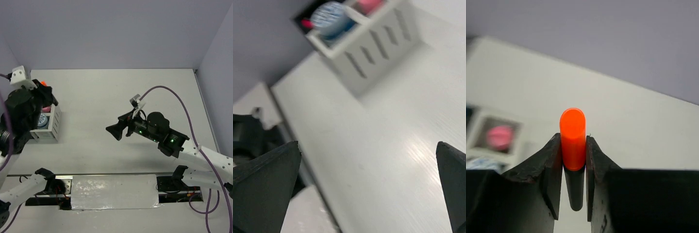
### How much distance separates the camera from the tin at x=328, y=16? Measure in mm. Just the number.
439

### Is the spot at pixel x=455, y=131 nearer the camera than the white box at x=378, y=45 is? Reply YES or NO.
YES

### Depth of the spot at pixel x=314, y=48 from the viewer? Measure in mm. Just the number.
740

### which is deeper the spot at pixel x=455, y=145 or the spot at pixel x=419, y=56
spot at pixel x=419, y=56

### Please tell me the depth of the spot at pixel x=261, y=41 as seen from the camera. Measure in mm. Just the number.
663

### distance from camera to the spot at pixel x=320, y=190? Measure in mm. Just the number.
463

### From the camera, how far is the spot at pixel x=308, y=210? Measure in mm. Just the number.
448

